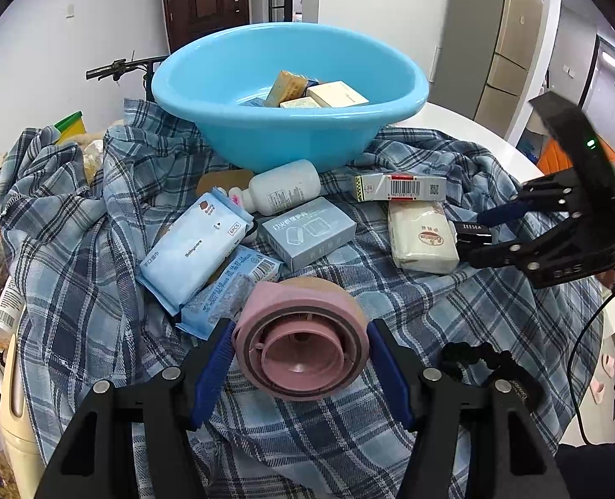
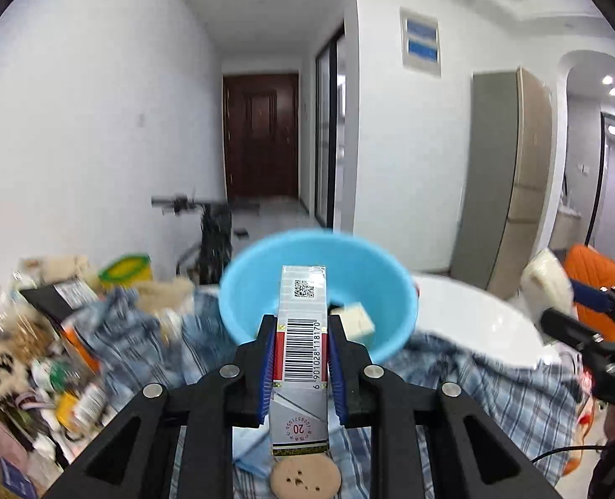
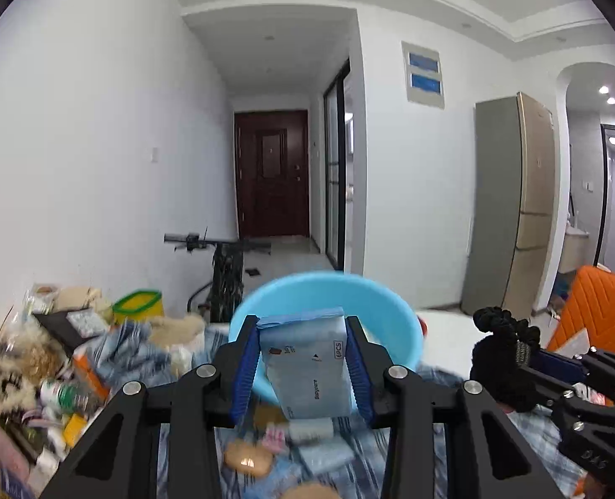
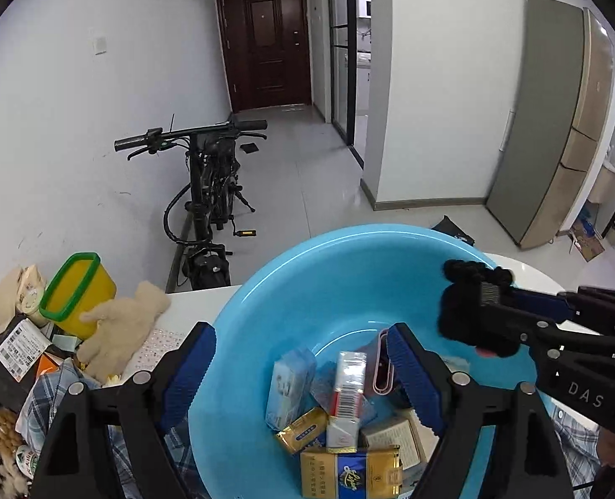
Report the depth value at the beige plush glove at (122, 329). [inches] 11.5
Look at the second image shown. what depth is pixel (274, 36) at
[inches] 94.1
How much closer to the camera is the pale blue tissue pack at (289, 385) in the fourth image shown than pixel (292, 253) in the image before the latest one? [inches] 134.9
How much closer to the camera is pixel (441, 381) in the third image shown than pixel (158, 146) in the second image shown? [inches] 38.3
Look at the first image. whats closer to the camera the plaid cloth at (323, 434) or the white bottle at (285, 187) plaid cloth
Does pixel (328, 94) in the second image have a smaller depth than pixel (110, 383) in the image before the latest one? Nope.
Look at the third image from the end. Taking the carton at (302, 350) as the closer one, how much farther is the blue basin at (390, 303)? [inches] 12.3
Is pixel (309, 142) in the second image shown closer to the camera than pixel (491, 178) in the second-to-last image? Nope.
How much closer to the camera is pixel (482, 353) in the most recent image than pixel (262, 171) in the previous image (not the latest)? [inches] 156.0
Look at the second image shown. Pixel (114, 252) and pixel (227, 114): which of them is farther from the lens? pixel (227, 114)
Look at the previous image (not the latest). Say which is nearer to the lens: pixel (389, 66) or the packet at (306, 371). packet at (306, 371)
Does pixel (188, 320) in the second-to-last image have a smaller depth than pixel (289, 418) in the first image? Nope.
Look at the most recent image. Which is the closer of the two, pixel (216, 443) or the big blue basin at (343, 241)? pixel (216, 443)
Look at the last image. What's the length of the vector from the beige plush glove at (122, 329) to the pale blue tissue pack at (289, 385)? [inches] 10.7
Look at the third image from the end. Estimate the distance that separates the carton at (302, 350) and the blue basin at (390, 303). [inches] 13.7
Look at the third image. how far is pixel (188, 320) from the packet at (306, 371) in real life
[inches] 21.6
